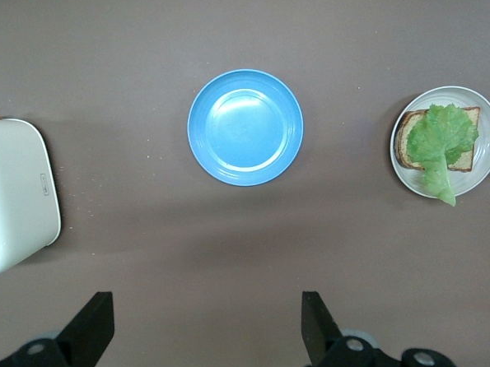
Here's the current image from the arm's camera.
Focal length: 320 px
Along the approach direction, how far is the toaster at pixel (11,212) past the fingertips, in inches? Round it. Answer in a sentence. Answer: Measured along the approach axis, the fingertips are short of the toaster at pixel (11,212) by 11 in.
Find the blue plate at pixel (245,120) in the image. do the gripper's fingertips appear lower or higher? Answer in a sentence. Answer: In the image, the gripper's fingertips appear lower than the blue plate at pixel (245,120).
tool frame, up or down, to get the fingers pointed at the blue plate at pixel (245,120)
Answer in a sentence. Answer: In the gripper's frame, pointing straight at the blue plate at pixel (245,120) requires the gripper to move up.
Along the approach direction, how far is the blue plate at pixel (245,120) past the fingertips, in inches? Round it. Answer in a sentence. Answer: Measured along the approach axis, the fingertips are short of the blue plate at pixel (245,120) by 16 in.
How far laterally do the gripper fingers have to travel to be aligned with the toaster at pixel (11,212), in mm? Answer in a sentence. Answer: The off-center distance of the toaster at pixel (11,212) from the gripper centerline is 299 mm to the left.
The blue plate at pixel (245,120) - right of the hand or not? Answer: yes
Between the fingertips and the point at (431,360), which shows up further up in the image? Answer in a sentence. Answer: In the image, the fingertips appear further up.
